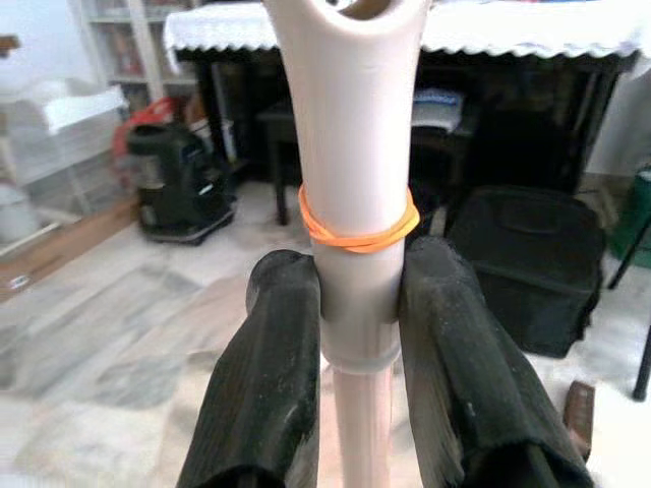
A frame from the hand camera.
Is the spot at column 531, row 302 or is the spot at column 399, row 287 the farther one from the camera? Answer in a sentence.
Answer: The spot at column 531, row 302 is the more distant one.
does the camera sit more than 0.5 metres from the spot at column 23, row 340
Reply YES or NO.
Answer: YES.
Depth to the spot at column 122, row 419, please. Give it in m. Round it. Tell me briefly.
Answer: 0.93 metres from the camera.
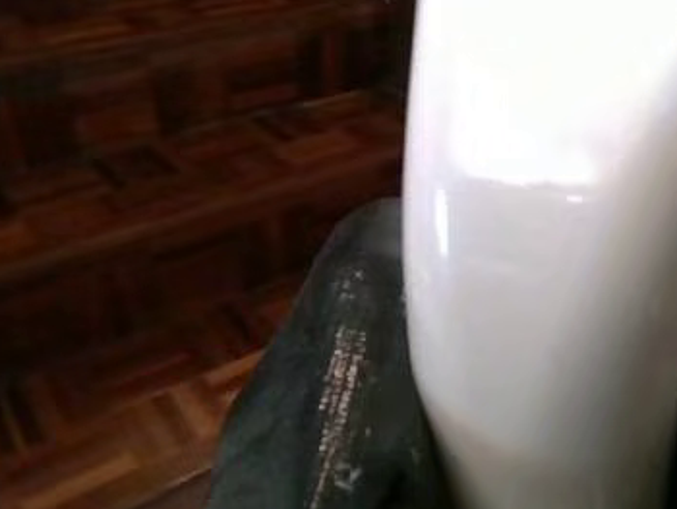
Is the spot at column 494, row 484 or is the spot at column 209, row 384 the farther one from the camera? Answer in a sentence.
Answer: The spot at column 209, row 384 is the more distant one.
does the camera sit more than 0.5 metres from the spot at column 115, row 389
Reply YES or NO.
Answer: YES.
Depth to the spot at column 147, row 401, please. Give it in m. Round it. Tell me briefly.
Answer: 0.96 metres from the camera.
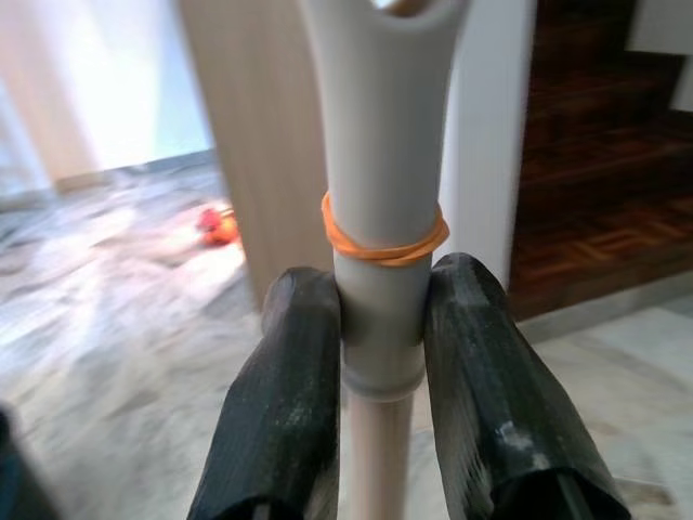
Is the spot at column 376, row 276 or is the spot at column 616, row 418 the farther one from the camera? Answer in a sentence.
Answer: The spot at column 616, row 418 is the more distant one.
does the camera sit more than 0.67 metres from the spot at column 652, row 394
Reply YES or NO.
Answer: YES.
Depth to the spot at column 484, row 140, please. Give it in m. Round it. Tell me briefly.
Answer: 0.86 metres from the camera.
